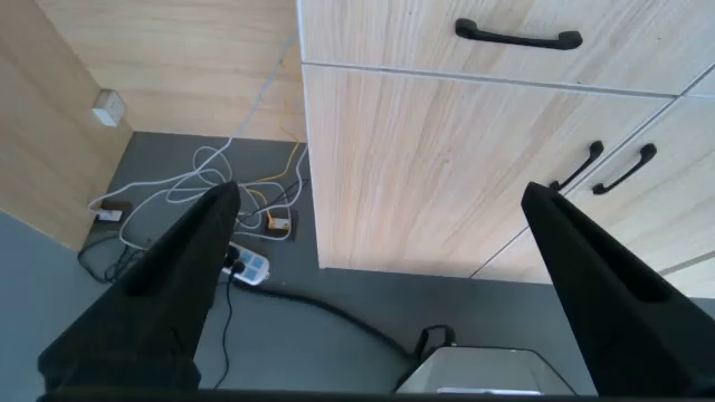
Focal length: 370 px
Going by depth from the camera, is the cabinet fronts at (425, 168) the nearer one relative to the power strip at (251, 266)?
yes
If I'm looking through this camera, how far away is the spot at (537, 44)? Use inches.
around 13.5 inches
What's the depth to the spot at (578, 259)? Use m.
around 0.098 metres
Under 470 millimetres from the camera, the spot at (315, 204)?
no
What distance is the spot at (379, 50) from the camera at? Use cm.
around 37.5 centimetres
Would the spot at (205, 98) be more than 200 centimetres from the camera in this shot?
no
